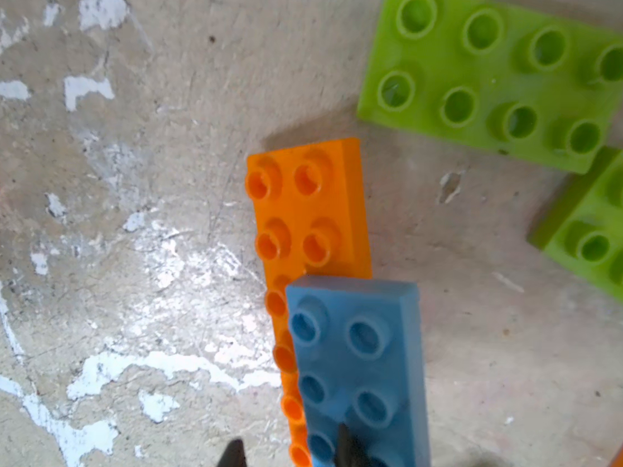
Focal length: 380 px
To shift a digital zoom from framing the lime brick @ (487, 74) to framing the blue lego brick @ (353, 320), which horizontal direction must the view pan in the image, left or right?
Left
From the camera's view, the space between the blue lego brick @ (353, 320) and the lime brick @ (487, 74) lies on which side of the lime brick @ (487, 74), left or right?
Left
If the photo is trimmed a little at a time from the top, which of the blue lego brick @ (353, 320) or the lime brick @ (487, 74) gets cut off first?
The lime brick
